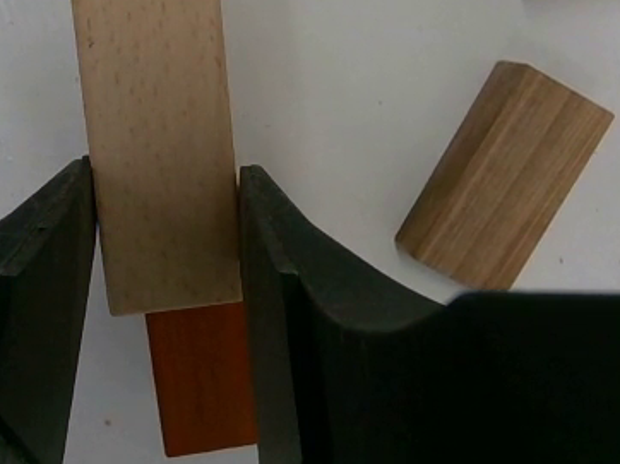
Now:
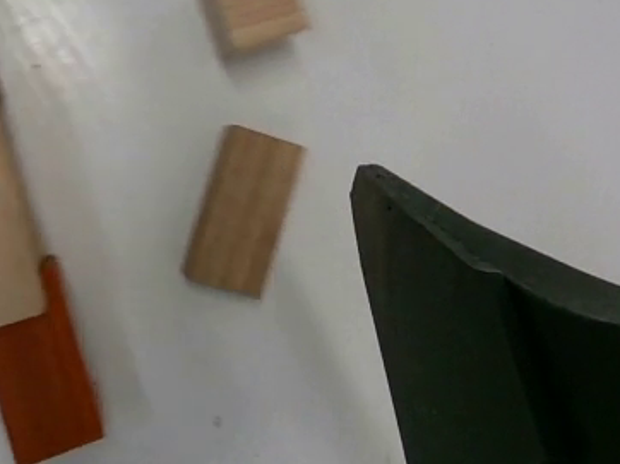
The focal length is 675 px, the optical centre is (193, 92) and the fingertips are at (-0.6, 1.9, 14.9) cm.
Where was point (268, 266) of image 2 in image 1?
[524, 262]
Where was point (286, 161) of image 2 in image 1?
[584, 129]
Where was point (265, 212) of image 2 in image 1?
[539, 192]
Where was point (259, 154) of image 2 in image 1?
[550, 113]
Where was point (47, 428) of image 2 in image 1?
[208, 420]
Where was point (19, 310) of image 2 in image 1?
[206, 294]
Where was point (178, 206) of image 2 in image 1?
[412, 156]
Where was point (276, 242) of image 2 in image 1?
[542, 233]
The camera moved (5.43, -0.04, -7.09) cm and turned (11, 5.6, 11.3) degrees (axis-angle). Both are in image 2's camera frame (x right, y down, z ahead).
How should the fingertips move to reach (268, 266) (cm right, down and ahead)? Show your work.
In image 1: (524, 262)
Lens distortion: small
Corrected for the turn = (524, 262) rotated by (-11, -5.6, -11.3) degrees = (502, 331)
Parallax in x = 502 − 268 = 234 px
Pixels from centre = 502 − 193 = 309 px
Depth = (focal length × move right − pixels from centre × move ahead) ÷ parallax = (675 × 5.43 − 309 × (-7.09)) ÷ 234 = (3665.25 − (-2190.81)) ÷ 234 = 5856.06 ÷ 234 = 25.0 cm
Right of the camera = (x − centre x) × depth ÷ focal length = (268 − 193) × 25.0 ÷ 675 = 2.8 cm
Down from the camera = (y − centre y) × depth ÷ focal length = (266 − 92) × 25.0 ÷ 675 = 6.4 cm
From the fingertips = (right, down, depth) − fingertips = (2.8, 6.4, 25.0) − (-0.6, 1.9, 14.9) = (3.4, 4.5, 10.1) cm
Between the fingers? no
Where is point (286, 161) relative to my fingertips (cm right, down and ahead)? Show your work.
In image 1: (584, 129)
Lens distortion: small
Corrected for the turn = (584, 129) rotated by (-11, -5.6, -11.3) degrees = (519, 186)
Parallax in x = 519 − 286 = 233 px
Pixels from centre = 519 − 193 = 326 px
Depth = (focal length × move right − pixels from centre × move ahead) ÷ parallax = (675 × 5.43 − 326 × (-7.09)) ÷ 233 = (3665.25 − (-2311.34)) ÷ 233 = 5976.59 ÷ 233 = 25.7 cm
Right of the camera = (x − centre x) × depth ÷ focal length = (286 − 193) × 25.7 ÷ 675 = 3.5 cm
Down from the camera = (y − centre y) × depth ÷ focal length = (161 − 92) × 25.7 ÷ 675 = 2.6 cm
From the fingertips = (right, down, depth) − fingertips = (3.5, 2.6, 25.7) − (-0.6, 1.9, 14.9) = (4.1, 0.7, 10.8) cm
Between the fingers? no
